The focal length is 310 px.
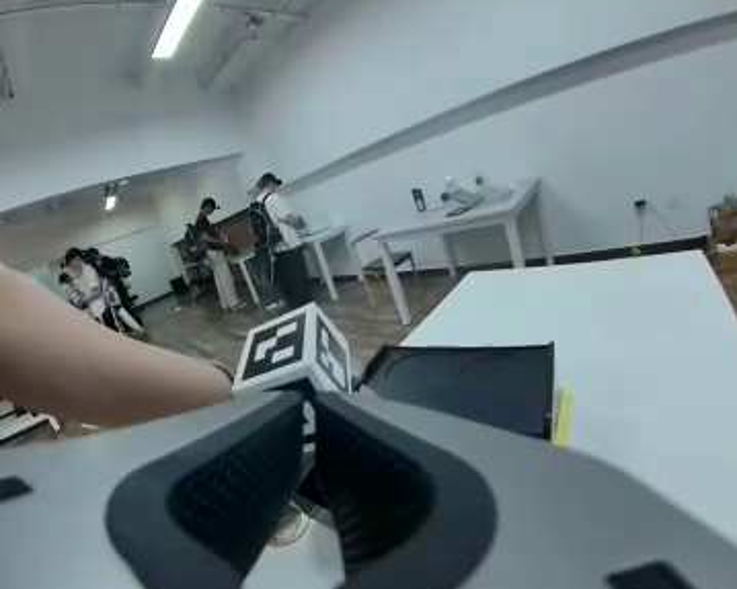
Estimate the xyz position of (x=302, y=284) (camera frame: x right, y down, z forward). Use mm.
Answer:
(-708, -103, 3344)

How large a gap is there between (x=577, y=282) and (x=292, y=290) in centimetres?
293.2

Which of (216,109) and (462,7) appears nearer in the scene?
(462,7)

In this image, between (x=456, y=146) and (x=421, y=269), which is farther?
(x=421, y=269)

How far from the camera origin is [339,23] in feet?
7.335

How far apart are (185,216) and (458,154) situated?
466.2 cm

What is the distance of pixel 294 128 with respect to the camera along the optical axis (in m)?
3.118

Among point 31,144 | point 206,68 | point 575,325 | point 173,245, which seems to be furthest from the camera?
point 173,245

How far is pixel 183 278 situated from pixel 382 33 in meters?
4.842

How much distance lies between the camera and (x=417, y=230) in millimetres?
1933

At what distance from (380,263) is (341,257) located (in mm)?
1180

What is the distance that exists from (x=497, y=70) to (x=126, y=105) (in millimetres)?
3673

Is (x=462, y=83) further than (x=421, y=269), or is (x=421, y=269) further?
(x=421, y=269)

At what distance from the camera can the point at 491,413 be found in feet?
1.024

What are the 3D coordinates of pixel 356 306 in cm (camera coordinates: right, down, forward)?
(-11.5, 12.1, 303.6)

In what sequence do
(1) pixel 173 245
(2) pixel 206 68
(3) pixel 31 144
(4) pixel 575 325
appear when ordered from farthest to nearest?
(1) pixel 173 245 > (2) pixel 206 68 > (3) pixel 31 144 > (4) pixel 575 325

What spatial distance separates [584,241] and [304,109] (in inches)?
115.08

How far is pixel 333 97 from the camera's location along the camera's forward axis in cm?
269.2

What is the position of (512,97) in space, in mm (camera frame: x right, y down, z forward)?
(1137, -1405, 2006)

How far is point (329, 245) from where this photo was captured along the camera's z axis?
376.9 cm

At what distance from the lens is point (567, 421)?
14.18 inches

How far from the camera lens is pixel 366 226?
334.1 cm

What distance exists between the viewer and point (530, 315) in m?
0.638
